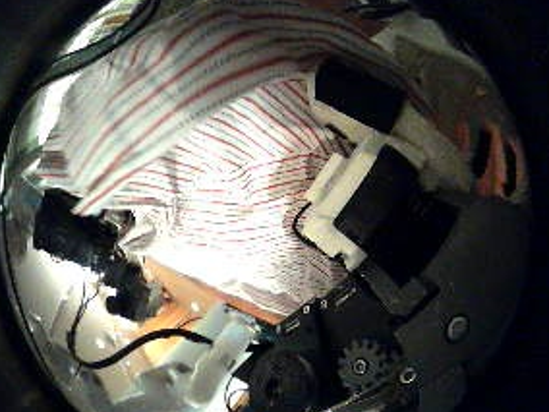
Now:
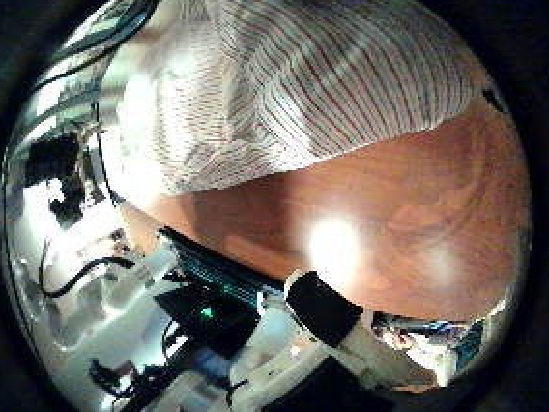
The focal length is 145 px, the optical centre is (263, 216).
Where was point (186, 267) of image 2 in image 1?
[265, 338]
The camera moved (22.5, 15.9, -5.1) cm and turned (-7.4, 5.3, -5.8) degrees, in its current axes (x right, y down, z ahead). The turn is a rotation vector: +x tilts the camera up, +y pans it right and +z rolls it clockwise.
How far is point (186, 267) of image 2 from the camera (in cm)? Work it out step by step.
Match in image 1: (265, 338)
Lens distortion: too large to triangulate
Depth by eye ≈ 50.5 cm
